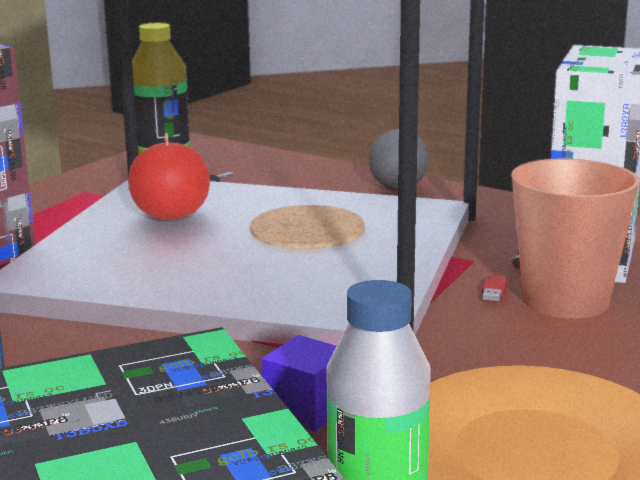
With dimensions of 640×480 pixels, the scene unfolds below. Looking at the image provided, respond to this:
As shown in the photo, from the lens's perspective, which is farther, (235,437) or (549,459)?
(549,459)

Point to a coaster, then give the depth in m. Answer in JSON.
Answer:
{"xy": [307, 226], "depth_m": 0.921}

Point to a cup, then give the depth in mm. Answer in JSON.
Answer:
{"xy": [571, 233], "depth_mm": 765}

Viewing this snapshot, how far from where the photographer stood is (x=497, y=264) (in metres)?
0.89

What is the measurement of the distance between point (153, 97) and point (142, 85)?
0.63 inches

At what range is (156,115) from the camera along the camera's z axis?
3.719 feet

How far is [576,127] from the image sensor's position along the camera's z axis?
825mm

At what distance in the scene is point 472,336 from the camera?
0.77 m

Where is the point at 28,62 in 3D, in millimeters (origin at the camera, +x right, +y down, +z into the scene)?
(-349, -213, 1351)

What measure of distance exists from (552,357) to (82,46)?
3.55 metres

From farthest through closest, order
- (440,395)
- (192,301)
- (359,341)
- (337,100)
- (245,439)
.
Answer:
(337,100) > (192,301) > (440,395) > (245,439) > (359,341)

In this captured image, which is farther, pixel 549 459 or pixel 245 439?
pixel 549 459

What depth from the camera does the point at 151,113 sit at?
44.61 inches

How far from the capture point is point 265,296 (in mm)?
800

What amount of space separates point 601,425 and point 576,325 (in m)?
0.15

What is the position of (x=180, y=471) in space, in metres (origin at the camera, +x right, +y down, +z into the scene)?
(-0.065, 0.108, 0.527)

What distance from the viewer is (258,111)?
3744 millimetres

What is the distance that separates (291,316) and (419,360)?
0.25 meters

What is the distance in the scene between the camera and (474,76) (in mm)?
941
